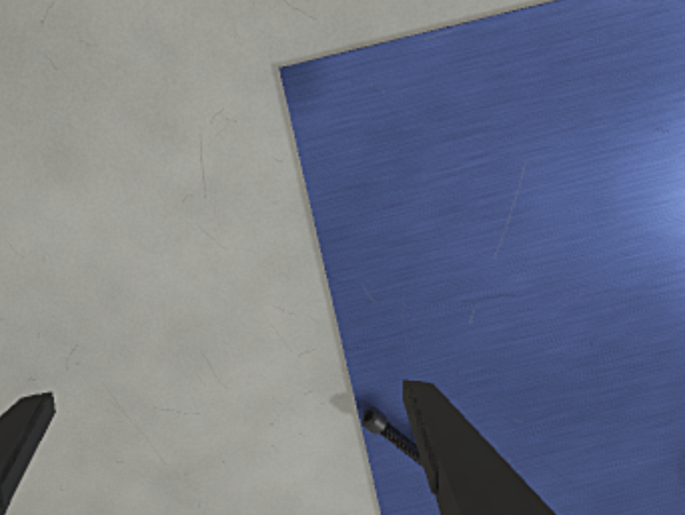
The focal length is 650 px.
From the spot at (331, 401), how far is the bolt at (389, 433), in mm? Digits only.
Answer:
22
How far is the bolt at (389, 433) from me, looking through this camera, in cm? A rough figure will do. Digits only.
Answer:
24
